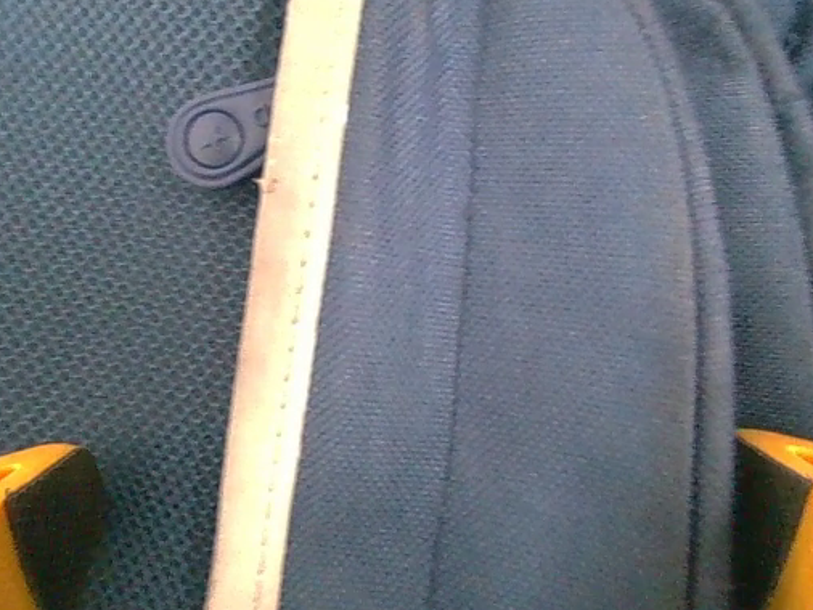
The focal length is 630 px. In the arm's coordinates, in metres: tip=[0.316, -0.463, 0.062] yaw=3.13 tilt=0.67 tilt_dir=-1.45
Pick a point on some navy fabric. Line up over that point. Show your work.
Navy fabric: pixel (558, 257)
Spot straight below the gripper: (395, 463)
Gap right in the image ≈ 0.025 m
Gap up in the image ≈ 0.030 m
Image right, in the arm's axes = (cos(yaw), sin(yaw)) = (cos(3.13), sin(3.13)) = (-1.000, 0.012)
Image up, in the arm's axes = (-sin(yaw), cos(yaw)) = (-0.012, -1.000)
Move = gap right × image right + gap up × image up = 0.025 × (-1.000, 0.012) + 0.030 × (-0.012, -1.000) = (-0.025, -0.030) m
New position = tip + move = (0.316, -0.463) + (-0.025, -0.030) = (0.291, -0.493) m
Distance to move = √((-0.025)² + (-0.030)²) = 0.039 m
Lined up to begin with (within 0.02 m)? 0.039 ≥ 0.02, so no
